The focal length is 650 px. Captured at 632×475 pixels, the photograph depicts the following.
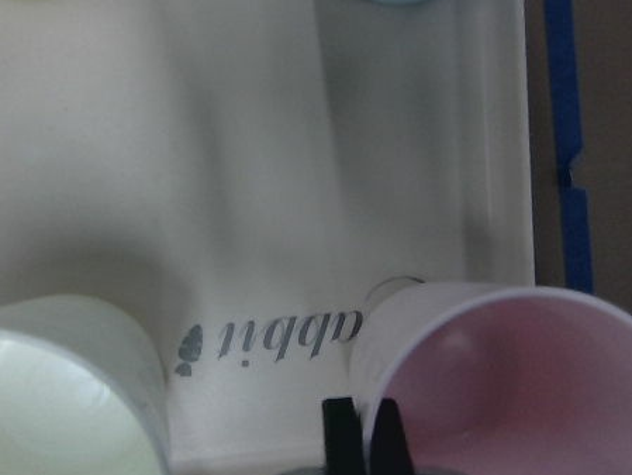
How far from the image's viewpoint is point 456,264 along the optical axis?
0.718ft

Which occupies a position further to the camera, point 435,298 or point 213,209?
point 213,209

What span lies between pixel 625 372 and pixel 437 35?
11.6 centimetres

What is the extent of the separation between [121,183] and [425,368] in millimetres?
110

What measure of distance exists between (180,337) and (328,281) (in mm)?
51

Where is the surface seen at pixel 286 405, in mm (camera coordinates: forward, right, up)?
(217, -10, -55)

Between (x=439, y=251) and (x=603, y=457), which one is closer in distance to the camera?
(x=603, y=457)

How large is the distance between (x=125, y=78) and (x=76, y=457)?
119 millimetres

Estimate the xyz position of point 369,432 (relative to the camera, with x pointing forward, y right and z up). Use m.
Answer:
(0.140, 0.011, -0.041)

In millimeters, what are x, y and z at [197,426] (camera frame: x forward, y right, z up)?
(214, -38, -61)

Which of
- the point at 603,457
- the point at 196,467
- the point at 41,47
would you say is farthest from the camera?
the point at 196,467

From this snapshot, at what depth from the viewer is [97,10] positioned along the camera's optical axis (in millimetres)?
193

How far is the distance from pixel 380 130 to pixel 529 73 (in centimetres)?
5.5

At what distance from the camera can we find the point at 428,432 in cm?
20.4

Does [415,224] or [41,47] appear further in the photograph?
[415,224]

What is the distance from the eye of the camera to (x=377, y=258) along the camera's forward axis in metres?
0.216

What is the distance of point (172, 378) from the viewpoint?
0.211 metres

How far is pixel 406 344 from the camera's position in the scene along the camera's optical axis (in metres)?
0.135

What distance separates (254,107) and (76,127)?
54 mm

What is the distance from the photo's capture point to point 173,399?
0.694 ft

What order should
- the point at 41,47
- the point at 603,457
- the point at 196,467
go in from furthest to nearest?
1. the point at 196,467
2. the point at 41,47
3. the point at 603,457

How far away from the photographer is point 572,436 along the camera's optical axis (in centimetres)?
16.7

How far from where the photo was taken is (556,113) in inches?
8.70
